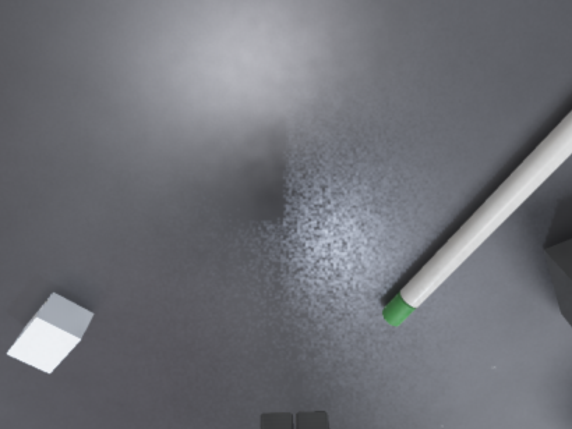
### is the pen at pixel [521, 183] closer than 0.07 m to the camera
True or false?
false

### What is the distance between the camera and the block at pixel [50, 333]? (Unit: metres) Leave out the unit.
0.156

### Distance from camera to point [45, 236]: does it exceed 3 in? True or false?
true

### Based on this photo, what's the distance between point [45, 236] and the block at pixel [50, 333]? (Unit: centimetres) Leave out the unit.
3.7

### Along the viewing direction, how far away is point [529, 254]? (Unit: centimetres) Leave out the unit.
15.9

